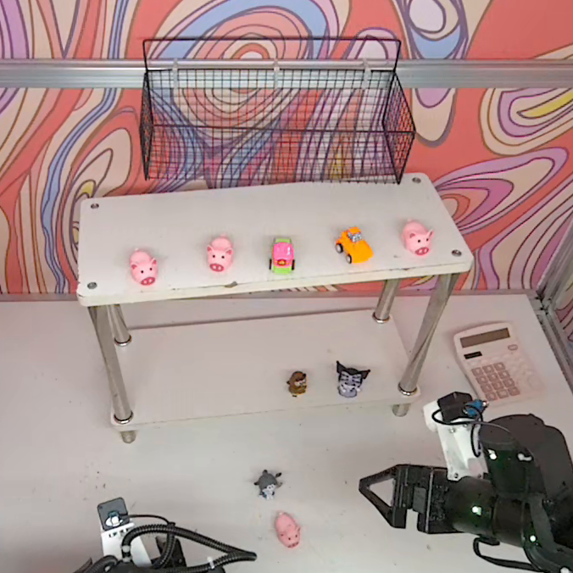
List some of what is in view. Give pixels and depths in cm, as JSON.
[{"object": "dark purple figure toy", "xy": [350, 379], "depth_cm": 95.9}, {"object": "orange toy car", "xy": [349, 244], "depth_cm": 77.7}, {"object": "pink green toy car", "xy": [281, 261], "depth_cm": 74.9}, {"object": "pink white calculator", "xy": [495, 363], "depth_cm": 110.4}]
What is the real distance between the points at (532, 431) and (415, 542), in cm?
41.8
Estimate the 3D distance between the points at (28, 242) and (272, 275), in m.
0.599
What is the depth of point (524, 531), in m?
0.549
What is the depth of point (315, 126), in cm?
101.4
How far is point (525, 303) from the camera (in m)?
1.231
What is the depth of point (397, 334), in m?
1.087
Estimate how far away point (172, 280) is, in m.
0.768
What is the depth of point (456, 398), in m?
0.661
